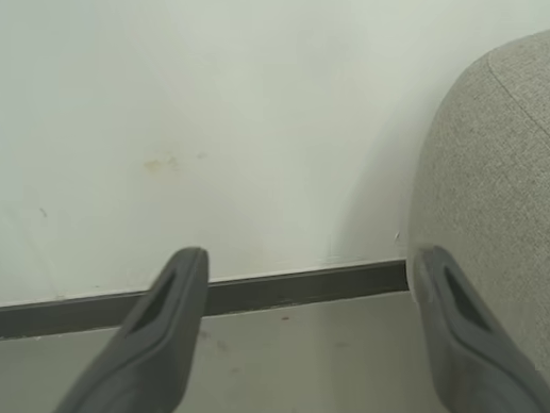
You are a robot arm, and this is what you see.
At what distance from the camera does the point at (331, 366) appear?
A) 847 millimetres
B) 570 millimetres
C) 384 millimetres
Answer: B
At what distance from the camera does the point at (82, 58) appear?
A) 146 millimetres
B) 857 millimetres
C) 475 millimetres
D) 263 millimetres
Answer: C
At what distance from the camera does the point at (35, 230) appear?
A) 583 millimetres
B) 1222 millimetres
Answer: A
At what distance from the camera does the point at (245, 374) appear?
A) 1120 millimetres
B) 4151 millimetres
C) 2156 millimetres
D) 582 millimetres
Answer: D
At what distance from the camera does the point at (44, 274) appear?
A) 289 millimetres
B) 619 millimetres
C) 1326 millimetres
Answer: B
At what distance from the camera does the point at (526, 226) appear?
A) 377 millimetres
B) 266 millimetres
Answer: B
